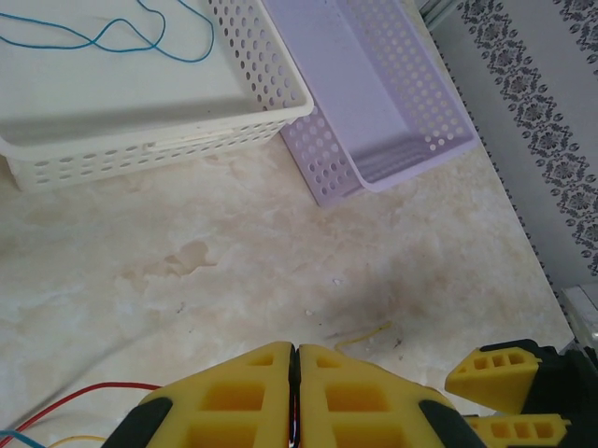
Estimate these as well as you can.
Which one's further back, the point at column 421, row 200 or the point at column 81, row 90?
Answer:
the point at column 421, row 200
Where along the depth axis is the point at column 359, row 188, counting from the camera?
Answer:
0.356 m
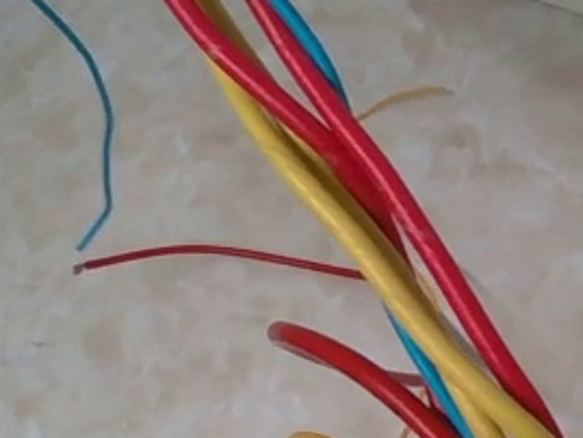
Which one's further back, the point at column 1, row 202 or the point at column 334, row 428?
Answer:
the point at column 1, row 202
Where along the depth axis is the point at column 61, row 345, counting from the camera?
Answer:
0.367 m
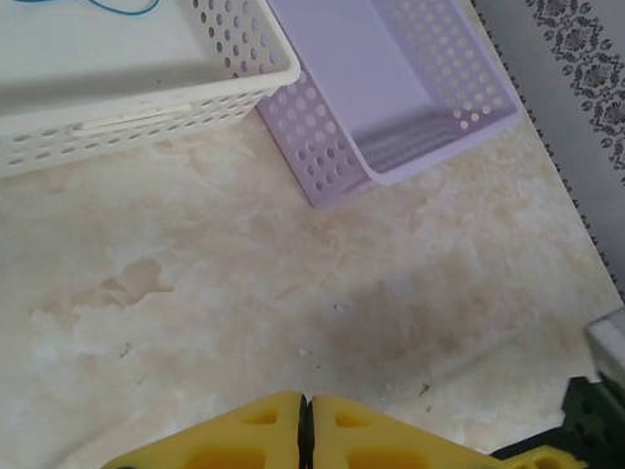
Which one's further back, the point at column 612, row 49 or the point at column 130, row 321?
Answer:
the point at column 612, row 49
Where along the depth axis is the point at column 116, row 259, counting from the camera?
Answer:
0.319 m
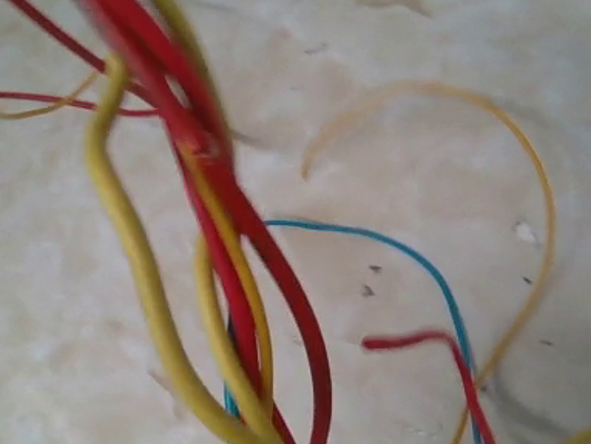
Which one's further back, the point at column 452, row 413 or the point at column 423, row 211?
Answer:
the point at column 423, row 211
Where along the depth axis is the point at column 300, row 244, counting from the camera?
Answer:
0.230 m
